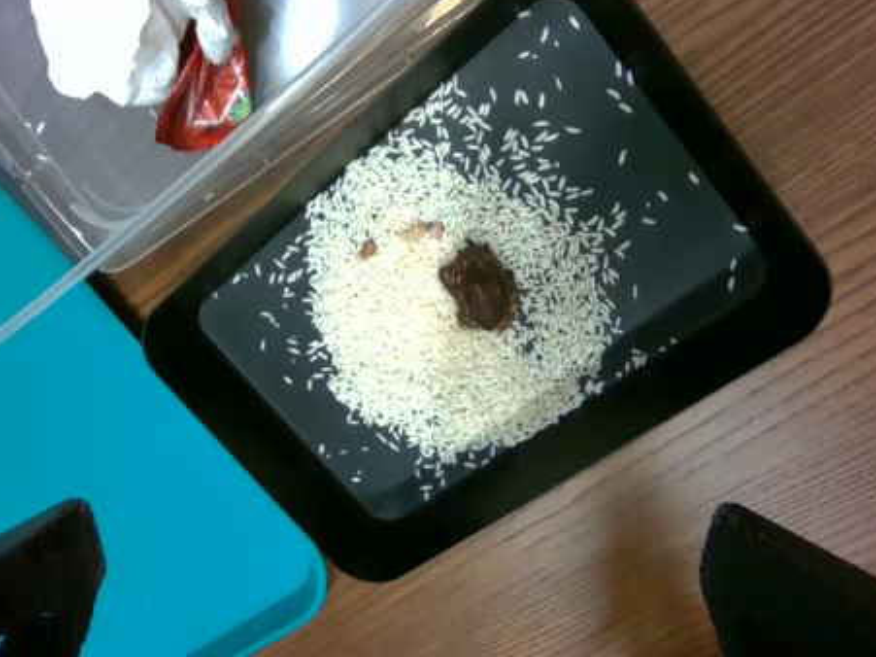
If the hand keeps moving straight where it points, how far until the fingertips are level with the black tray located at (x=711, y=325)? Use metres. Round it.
around 0.20 m
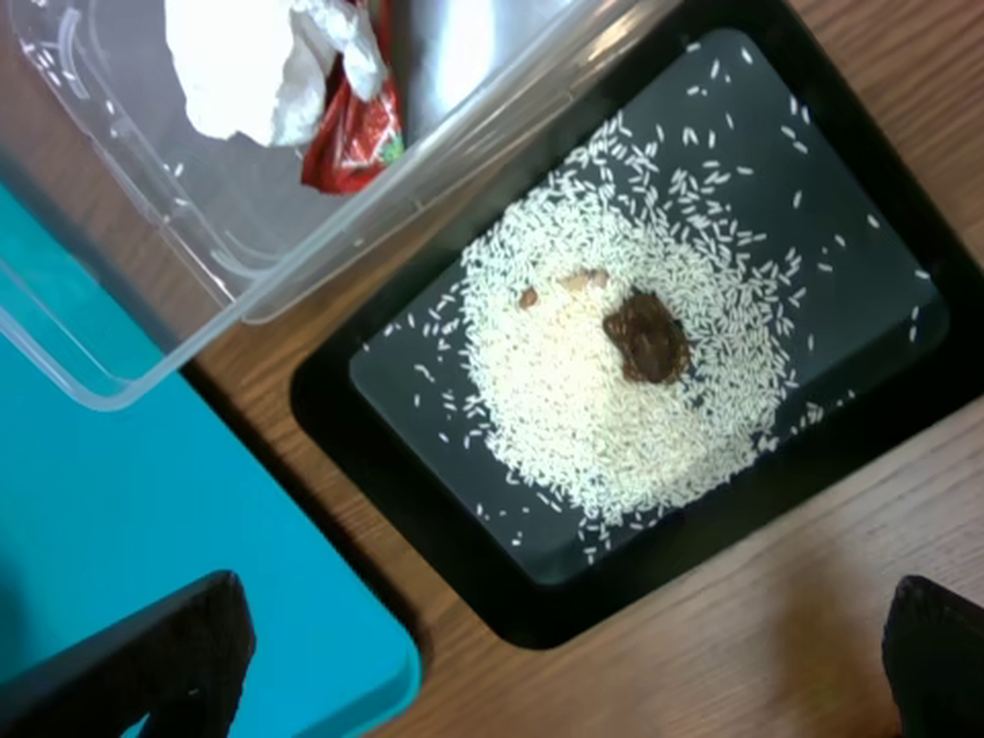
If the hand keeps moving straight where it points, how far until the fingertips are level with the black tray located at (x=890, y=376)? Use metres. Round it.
around 0.20 m
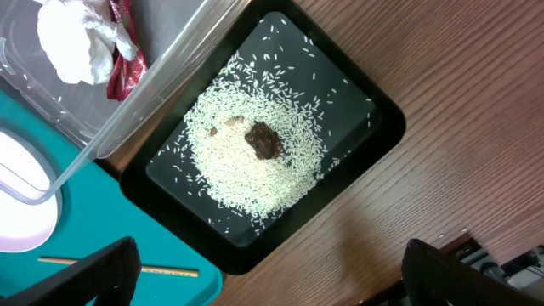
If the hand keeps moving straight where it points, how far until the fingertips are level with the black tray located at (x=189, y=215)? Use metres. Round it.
around 0.22 m
